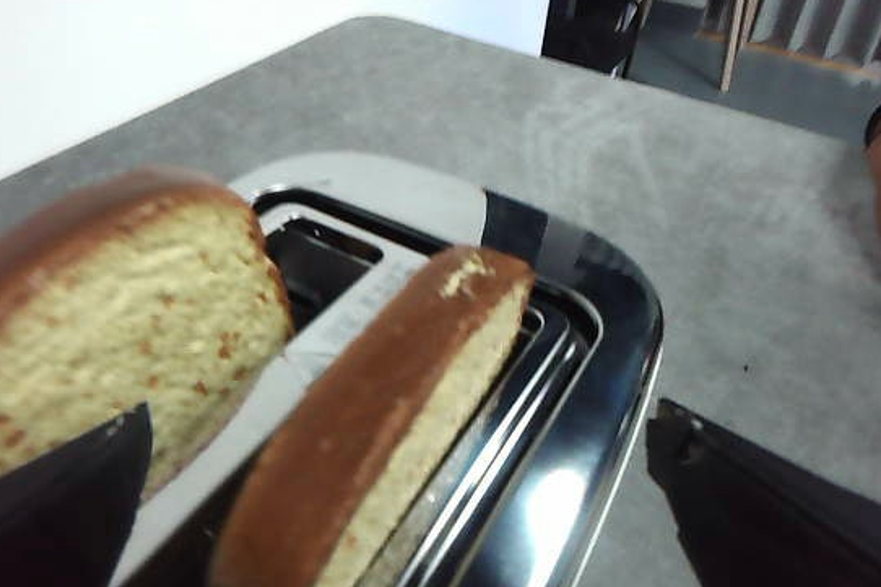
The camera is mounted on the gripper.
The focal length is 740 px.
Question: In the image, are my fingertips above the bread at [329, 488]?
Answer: Yes.

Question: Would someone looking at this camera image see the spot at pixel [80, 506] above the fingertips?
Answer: No.

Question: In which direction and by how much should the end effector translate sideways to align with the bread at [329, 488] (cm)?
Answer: Should be 1.2 cm to the left.

